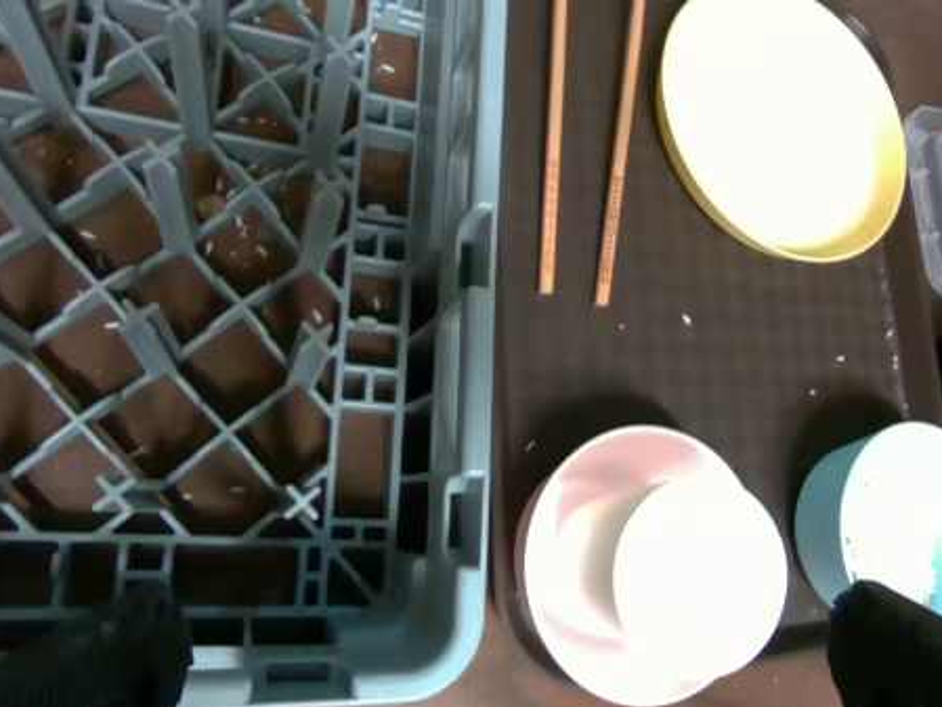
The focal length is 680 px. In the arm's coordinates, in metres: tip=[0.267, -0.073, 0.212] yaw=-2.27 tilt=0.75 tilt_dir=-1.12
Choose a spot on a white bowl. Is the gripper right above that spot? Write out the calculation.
White bowl: at (559, 556)
Where the gripper would land: (319, 555)
Error right in the picture ≈ 0.092 m
Error up in the picture ≈ 0.001 m
Picture right, in the arm's axes = (cos(yaw), sin(yaw)) = (cos(-2.27), sin(-2.27)) = (-0.644, -0.765)
Picture up, in the arm's axes = (-sin(yaw), cos(yaw)) = (0.765, -0.644)
Move = error right × picture right + error up × picture up = 0.092 × (-0.644, -0.765) + 0.001 × (0.765, -0.644) = (-0.058, -0.071) m
Goal = tip + move = (0.267, -0.073) + (-0.058, -0.071) = (0.209, -0.144) m
Distance to move = √((-0.058)² + (-0.071)²) = 0.092 m
Lined up (within 0.02 m)? 0.092 ≥ 0.02, so no
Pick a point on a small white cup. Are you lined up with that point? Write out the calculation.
Small white cup: at (693, 567)
Where the gripper would land: (319, 555)
Error right in the picture ≈ 0.129 m
Error up in the picture ≈ -0.001 m
Picture right, in the arm's axes = (cos(yaw), sin(yaw)) = (cos(-2.27), sin(-2.27)) = (-0.644, -0.765)
Picture up, in the arm's axes = (-sin(yaw), cos(yaw)) = (0.765, -0.644)
Move = error right × picture right + error up × picture up = 0.129 × (-0.644, -0.765) + (-0.001) × (0.765, -0.644) = (-0.084, -0.098) m
Goal = tip + move = (0.267, -0.073) + (-0.084, -0.098) = (0.183, -0.171) m
Distance to move = √((-0.084)² + (-0.098)²) = 0.129 m
Lined up (within 0.02 m)? 0.129 ≥ 0.02, so no
